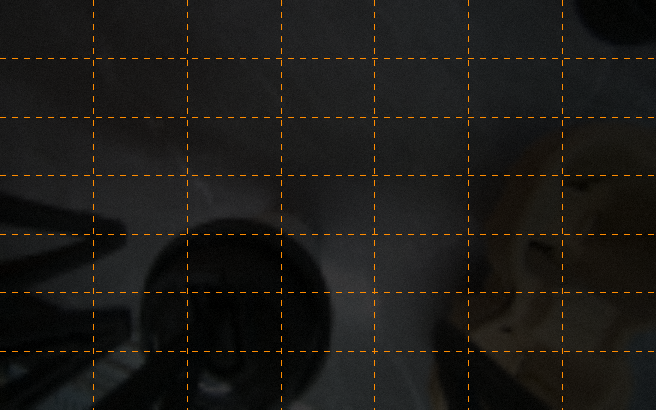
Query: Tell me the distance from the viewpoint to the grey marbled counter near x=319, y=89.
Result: about 194 mm
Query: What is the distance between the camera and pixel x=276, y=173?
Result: about 206 mm
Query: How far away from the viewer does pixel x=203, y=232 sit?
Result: about 102 mm
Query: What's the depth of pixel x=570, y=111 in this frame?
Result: about 182 mm
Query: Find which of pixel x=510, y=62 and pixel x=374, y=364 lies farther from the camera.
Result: pixel x=374, y=364
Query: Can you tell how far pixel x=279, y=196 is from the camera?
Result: about 208 mm
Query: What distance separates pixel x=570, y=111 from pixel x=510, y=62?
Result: about 61 mm
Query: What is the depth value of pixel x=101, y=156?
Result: about 216 mm
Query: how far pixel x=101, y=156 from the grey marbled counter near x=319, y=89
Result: about 212 mm
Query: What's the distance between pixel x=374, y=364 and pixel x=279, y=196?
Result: about 177 mm
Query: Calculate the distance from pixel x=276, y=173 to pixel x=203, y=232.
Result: about 110 mm
